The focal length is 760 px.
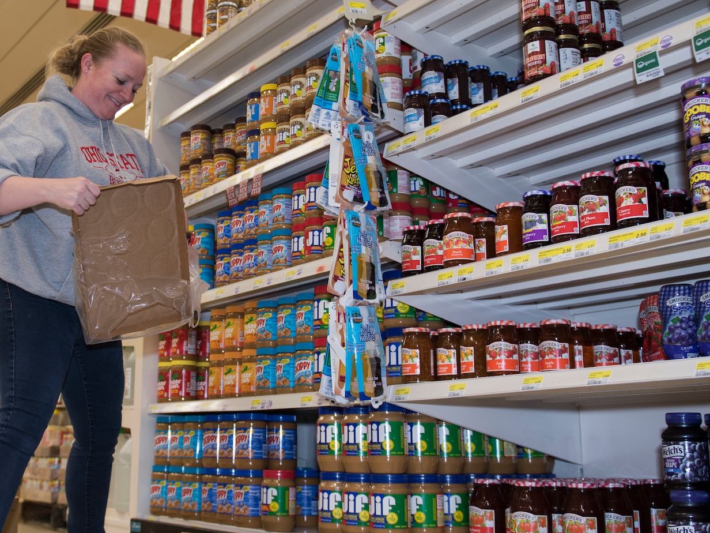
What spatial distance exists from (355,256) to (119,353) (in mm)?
918

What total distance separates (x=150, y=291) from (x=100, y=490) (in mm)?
826

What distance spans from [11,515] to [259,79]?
7.24 feet

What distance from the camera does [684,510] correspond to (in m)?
1.88

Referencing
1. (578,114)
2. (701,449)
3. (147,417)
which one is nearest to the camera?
(701,449)

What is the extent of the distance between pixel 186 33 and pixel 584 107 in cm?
293

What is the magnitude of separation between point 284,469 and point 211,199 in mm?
1379

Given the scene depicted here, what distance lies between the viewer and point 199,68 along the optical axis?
157 inches

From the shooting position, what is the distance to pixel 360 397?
2480 mm

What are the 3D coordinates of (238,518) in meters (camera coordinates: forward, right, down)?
(3.05, -0.48, 1.02)

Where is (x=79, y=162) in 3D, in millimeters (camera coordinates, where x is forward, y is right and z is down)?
(2467, -906, -340)

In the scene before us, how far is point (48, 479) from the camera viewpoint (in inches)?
201

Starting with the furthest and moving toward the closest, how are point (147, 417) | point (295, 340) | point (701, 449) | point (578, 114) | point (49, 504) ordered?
1. point (49, 504)
2. point (147, 417)
3. point (295, 340)
4. point (578, 114)
5. point (701, 449)

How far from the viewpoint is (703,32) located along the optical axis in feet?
6.18

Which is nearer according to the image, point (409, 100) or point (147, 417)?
point (409, 100)

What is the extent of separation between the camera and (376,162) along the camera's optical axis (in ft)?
8.72

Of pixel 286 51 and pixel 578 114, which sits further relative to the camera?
pixel 286 51

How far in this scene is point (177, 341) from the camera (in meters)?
3.57

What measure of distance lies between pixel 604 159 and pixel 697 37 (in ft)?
3.11

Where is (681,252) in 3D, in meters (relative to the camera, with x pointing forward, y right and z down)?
(2.12, 0.88, -0.04)

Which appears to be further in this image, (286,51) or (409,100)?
(286,51)

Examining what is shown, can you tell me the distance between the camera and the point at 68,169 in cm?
244

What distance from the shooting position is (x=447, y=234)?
2495 millimetres
